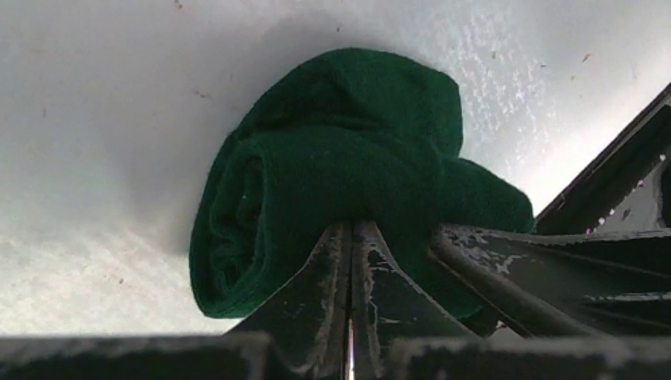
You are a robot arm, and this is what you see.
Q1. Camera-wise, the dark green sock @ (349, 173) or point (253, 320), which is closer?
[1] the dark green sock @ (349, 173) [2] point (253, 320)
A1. 2

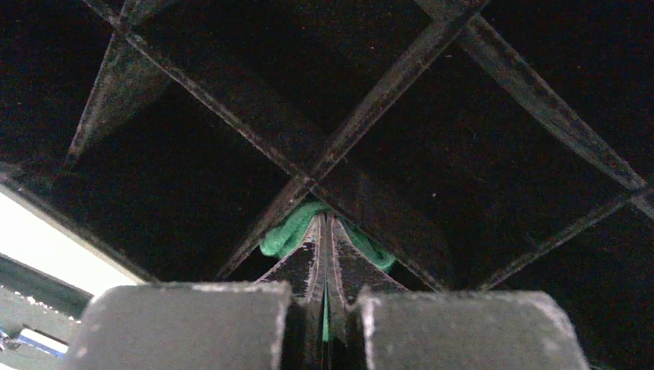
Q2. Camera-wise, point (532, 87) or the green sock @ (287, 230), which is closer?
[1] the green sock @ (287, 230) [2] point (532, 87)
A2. 2

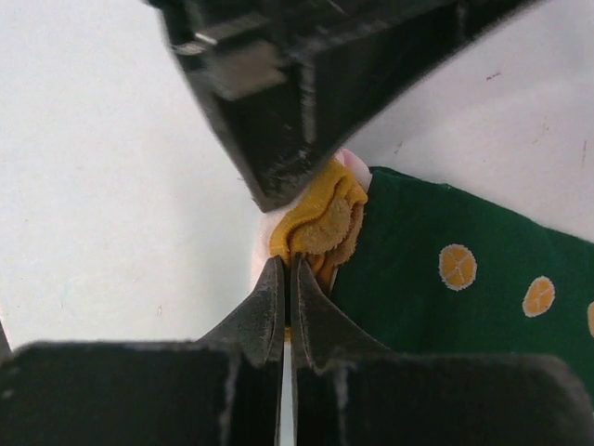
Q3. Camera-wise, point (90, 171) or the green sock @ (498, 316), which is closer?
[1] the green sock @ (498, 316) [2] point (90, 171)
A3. 2

